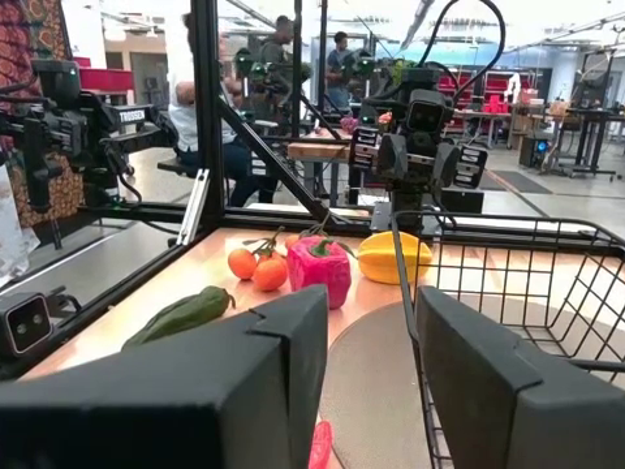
Prompt: Of pixel column 444, row 362 and pixel column 375, row 328, which has the smaller depth?
Response: Pixel column 444, row 362

Prompt: Of pixel column 539, row 108 and pixel column 126, row 331, which has the smaller depth?
Response: Pixel column 126, row 331

Prompt: Of pixel column 223, row 271 and pixel column 539, row 128, which has the smaller depth?
Response: Pixel column 223, row 271

Prompt: How far is pixel column 375, row 328 from pixel column 223, row 271?
Response: About 0.247 m

Prompt: the camera and pixel column 589, row 121 more than 3 m apart?
Response: Yes

Prompt: Let me check the distance from pixel column 589, row 121 to pixel column 444, row 362.
Response: About 5.833 m

